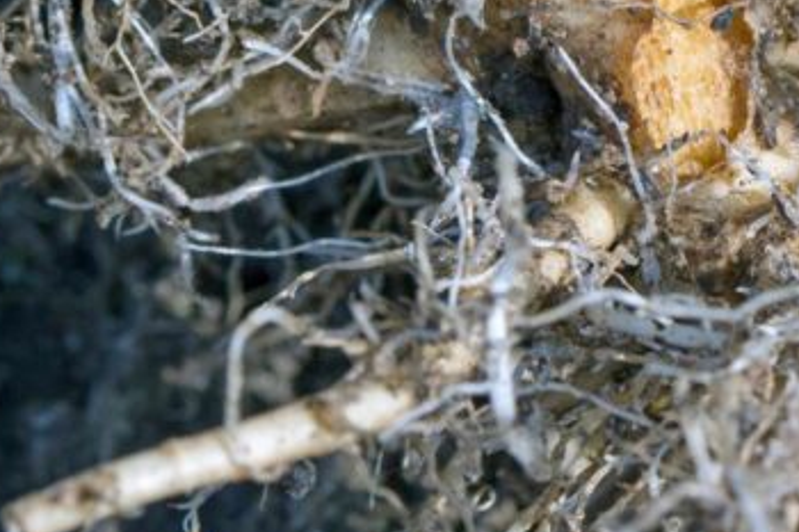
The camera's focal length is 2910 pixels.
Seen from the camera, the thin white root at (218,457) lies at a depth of 0.17 m.
